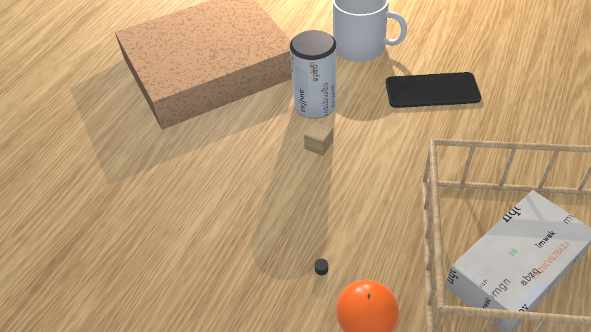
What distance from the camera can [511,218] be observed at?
2.168 ft

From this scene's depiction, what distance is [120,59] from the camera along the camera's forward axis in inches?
38.60

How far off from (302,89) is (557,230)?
38.7 centimetres

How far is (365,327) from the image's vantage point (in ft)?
1.900

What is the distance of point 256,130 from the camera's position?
0.848 m

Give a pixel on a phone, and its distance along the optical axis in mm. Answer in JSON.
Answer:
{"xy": [432, 90], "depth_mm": 873}

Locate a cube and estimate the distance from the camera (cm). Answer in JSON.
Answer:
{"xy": [318, 138], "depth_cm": 78.7}

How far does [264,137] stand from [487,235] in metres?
0.354

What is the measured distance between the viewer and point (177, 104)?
0.840m

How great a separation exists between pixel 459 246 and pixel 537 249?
9.5 centimetres

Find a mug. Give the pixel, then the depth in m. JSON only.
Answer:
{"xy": [363, 28], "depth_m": 0.890}

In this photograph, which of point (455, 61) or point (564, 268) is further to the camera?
point (455, 61)

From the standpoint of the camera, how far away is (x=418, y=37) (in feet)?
3.197

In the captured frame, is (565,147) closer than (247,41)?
Yes

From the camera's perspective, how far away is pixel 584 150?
67.1 centimetres

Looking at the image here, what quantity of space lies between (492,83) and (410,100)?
142 millimetres

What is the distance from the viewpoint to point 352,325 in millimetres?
585

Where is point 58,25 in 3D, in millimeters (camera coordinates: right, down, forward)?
(-450, -268, 1060)

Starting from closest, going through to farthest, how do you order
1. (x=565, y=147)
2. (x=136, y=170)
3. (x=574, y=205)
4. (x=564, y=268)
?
(x=564, y=268) → (x=565, y=147) → (x=574, y=205) → (x=136, y=170)

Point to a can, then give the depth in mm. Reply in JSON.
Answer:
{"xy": [314, 73], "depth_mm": 785}

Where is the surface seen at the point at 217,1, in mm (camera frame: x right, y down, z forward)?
(-137, -290, 979)
